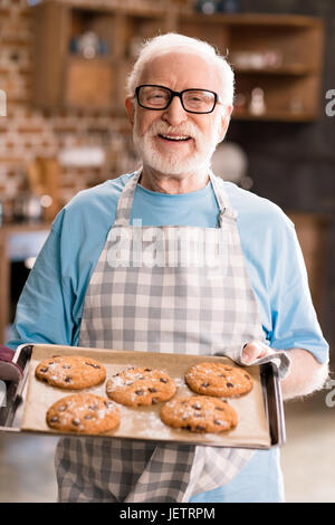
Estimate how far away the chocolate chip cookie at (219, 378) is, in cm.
155.3
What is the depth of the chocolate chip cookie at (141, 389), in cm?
156.2
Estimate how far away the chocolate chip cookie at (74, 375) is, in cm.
156.6
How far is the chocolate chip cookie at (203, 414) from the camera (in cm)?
145.1
